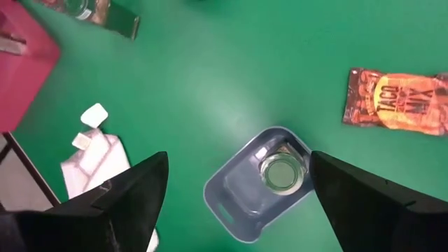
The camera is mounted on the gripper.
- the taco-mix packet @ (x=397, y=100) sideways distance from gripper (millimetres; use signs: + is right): 210
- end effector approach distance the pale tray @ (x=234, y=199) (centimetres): 19.9
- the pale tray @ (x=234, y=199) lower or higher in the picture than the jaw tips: lower
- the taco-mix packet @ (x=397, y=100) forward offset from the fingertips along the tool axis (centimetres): 18.2
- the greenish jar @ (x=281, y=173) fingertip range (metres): 0.141
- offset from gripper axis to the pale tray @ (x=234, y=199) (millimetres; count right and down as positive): 8, 182
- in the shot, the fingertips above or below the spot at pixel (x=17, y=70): below
